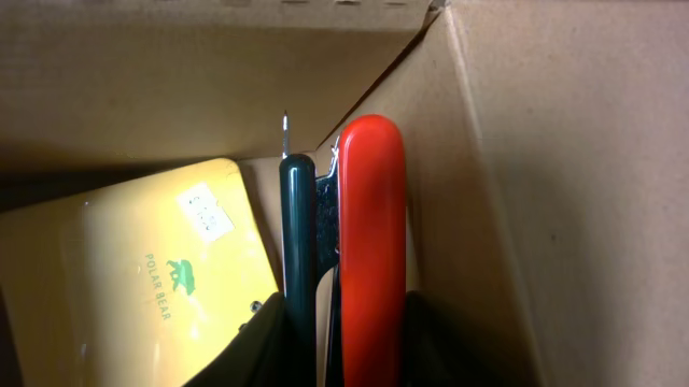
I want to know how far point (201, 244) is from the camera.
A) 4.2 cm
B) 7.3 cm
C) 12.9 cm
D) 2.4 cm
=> C
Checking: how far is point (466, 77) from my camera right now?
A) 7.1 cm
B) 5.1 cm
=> A
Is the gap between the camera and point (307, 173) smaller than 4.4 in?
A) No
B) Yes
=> B
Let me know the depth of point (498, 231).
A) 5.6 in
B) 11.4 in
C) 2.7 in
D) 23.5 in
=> C
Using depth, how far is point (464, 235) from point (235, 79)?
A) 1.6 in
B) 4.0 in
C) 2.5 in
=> C
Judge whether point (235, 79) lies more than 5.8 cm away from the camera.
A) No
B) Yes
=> B
